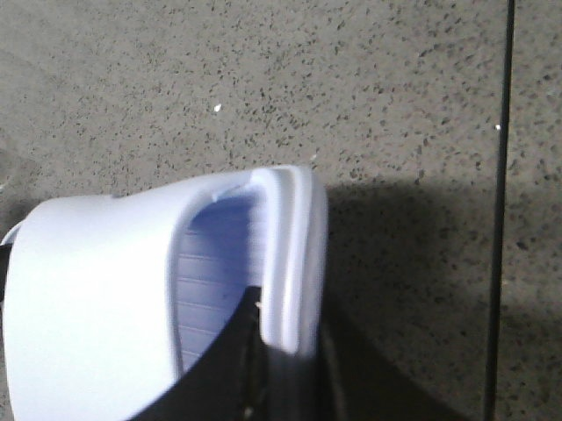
Looking at this photo, is the point at x=364, y=46 or the point at x=206, y=297 farther from where the picture was taken?
Options: the point at x=364, y=46 | the point at x=206, y=297
Answer:
the point at x=364, y=46
Assess if the point at x=310, y=273 is at a larger distance from the camera than the point at x=547, y=180.
Options: Yes | No
Answer:
No
Quick one: depth of the point at x=52, y=39?
Options: 134 millimetres | 774 millimetres | 240 millimetres | 431 millimetres
Answer:
431 millimetres
How much distance separates the camera from the point at x=491, y=124?
Options: 159 millimetres | 74 millimetres | 34 millimetres
Answer:
159 millimetres
Depth reading at the point at x=282, y=380?
Options: 89 millimetres | 49 millimetres
Answer:
89 millimetres
Distance between the point at x=282, y=380 and the point at x=206, y=297 please
Options: 35 millimetres | 163 millimetres | 16 millimetres | 76 millimetres
Answer:
76 millimetres
